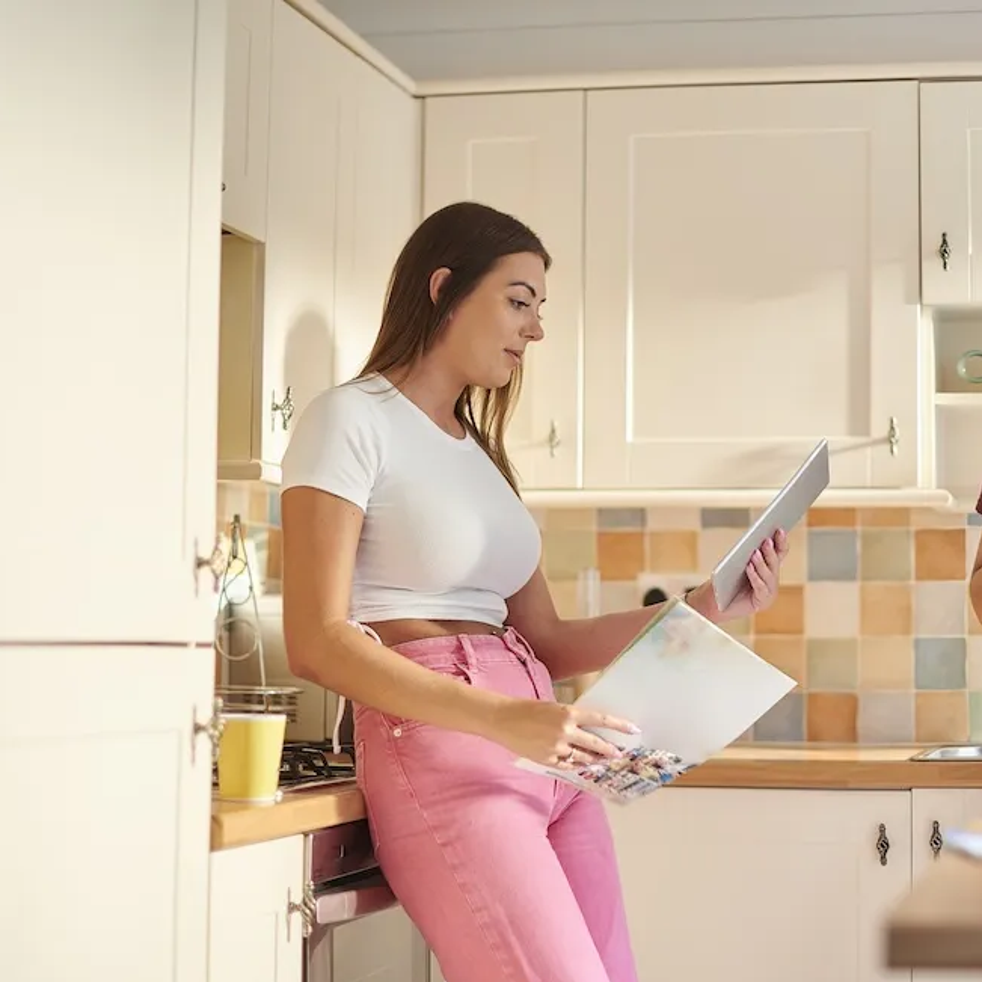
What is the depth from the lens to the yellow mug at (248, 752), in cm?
242.4
